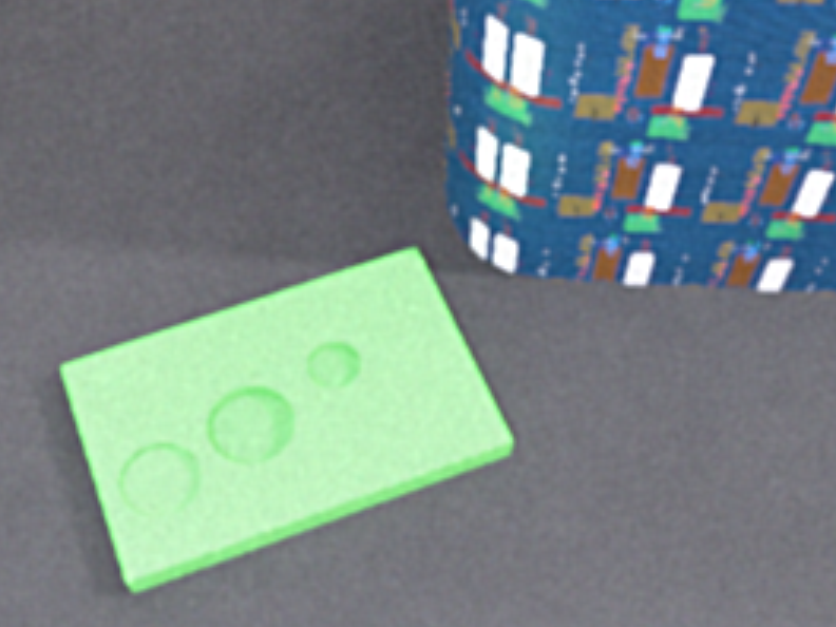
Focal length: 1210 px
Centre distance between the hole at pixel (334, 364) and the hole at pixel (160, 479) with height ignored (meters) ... 0.094 m
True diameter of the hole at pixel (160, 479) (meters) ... 0.036 m
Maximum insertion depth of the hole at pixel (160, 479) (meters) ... 0.004 m
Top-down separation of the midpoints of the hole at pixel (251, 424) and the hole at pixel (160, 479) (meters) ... 0.047 m
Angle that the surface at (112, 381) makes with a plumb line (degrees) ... 90 deg
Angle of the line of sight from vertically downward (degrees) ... 33 deg
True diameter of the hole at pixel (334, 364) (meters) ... 0.025 m
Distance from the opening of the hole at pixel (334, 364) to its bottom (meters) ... 0.006 m
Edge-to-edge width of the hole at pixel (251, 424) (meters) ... 0.039 m
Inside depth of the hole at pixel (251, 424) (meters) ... 0.009 m
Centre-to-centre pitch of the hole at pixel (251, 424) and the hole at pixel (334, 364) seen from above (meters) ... 0.047 m
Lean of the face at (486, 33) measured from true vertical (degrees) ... 0 deg
